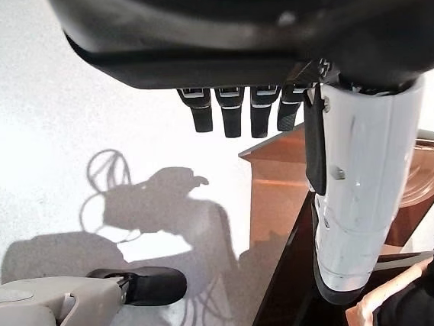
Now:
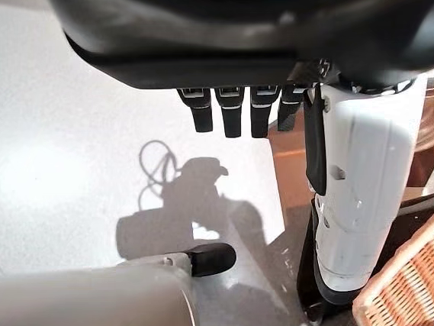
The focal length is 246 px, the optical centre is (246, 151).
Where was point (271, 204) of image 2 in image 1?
[238, 233]
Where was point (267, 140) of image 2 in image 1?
[249, 163]
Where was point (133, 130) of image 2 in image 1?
[103, 119]
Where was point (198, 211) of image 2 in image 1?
[155, 225]
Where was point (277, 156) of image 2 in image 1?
[256, 182]
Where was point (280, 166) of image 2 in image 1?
[257, 194]
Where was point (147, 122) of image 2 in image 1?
[122, 114]
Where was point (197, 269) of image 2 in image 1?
[133, 296]
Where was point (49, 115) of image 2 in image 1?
[9, 79]
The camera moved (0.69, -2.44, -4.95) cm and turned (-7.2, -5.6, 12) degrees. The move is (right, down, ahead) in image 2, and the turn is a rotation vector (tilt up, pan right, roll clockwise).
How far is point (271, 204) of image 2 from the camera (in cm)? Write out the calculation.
Match in image 1: (238, 233)
Lens distortion: small
Without the rotation = (238, 233) rotated by (7.2, 5.6, -12) degrees = (275, 198)
Shift in y = 198 - 204 = -6 px, too small to triangulate
Estimated depth ≈ 59.4 cm
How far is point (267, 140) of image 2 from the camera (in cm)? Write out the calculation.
Match in image 1: (249, 163)
Lens distortion: small
Without the rotation = (249, 163) rotated by (7.2, 5.6, -12) degrees = (272, 129)
Shift in y = 129 - 140 = -11 px
Pixels from centre = 129 - 151 = -22 px
Depth = (focal length · move down - pixels from centre · move ahead) / shift = (246 · (-2.44) - (-22) · (-4.95)) / (-11) = (-600.24 - 108.9) / (-11) = -709.14 / (-11) = 64.5 cm
